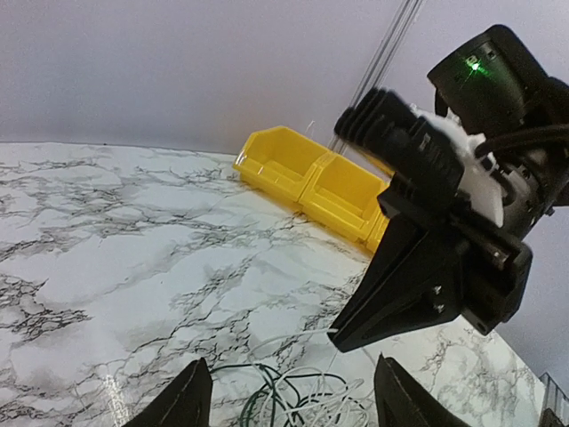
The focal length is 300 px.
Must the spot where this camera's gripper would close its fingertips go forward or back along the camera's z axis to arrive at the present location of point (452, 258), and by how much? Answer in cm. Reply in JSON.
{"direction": "forward", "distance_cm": 3.5}

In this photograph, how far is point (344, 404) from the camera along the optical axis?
23.0 cm

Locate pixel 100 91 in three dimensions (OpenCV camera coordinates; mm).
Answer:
(-300, -202, 379)

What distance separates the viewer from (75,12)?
0.913 ft

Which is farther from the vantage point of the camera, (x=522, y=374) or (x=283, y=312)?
(x=522, y=374)

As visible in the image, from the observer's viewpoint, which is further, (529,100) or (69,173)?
(69,173)

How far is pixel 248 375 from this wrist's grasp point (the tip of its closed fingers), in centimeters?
15.3

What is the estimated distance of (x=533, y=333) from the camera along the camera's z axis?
41.7cm

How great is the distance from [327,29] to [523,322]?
70.5cm

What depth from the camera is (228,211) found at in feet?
1.340

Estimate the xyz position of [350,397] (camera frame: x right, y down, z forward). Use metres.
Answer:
(0.055, 0.162, 0.238)

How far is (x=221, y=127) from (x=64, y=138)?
11.72 inches

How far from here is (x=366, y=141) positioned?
0.312 ft

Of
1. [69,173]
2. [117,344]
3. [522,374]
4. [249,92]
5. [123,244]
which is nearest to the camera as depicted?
[117,344]

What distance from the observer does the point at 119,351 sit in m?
0.189

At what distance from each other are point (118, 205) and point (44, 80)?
0.251 m

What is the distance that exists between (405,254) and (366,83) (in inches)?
25.45

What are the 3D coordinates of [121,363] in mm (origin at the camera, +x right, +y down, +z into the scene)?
(-125, 107, 182)

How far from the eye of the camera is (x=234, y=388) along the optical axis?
0.207 m

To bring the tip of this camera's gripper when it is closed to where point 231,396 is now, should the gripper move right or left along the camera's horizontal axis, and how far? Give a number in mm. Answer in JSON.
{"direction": "left", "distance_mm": 46}

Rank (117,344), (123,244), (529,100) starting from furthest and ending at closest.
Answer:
(123,244), (117,344), (529,100)

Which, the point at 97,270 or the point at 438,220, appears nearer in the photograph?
the point at 438,220

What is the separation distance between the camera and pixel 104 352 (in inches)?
7.14

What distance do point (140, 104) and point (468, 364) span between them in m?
0.644

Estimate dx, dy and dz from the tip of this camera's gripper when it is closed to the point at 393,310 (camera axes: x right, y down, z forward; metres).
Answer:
(0.053, -0.006, 0.052)

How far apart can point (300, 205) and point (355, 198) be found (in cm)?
16.3

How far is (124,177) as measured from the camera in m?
0.367
